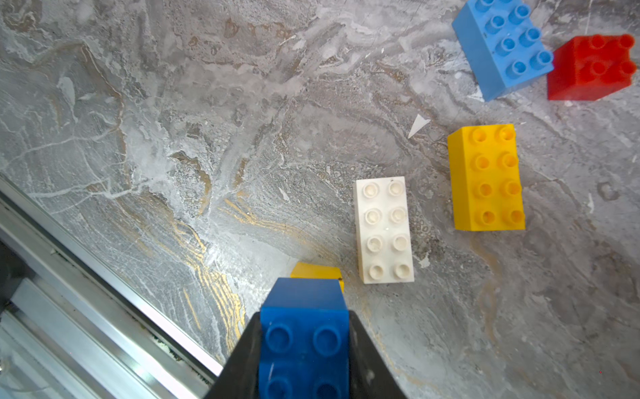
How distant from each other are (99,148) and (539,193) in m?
0.345

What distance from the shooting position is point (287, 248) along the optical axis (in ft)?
0.559

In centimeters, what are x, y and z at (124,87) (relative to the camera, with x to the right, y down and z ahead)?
(-16.8, -9.0, 18.3)

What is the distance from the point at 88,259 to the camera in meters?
0.173

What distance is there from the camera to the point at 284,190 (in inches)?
6.84

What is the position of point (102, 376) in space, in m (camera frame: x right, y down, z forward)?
(-0.169, 0.129, 0.167)

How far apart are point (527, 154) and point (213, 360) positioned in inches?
10.73

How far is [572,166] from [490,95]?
74 millimetres

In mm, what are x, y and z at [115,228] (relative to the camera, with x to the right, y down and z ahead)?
(-167, 22, 174)

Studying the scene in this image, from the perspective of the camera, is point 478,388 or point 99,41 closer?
point 478,388

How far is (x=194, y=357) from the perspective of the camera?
0.553 ft

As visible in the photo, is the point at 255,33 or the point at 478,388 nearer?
the point at 478,388

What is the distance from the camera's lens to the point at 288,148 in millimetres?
176

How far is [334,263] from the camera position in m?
0.169

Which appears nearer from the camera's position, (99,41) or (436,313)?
(436,313)

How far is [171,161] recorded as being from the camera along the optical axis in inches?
6.96

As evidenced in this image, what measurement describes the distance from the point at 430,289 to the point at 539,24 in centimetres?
20.3

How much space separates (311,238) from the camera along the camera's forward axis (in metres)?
0.171

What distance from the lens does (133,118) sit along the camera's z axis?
0.180 meters

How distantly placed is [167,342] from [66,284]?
96 millimetres

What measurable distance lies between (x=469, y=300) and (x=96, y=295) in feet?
0.938
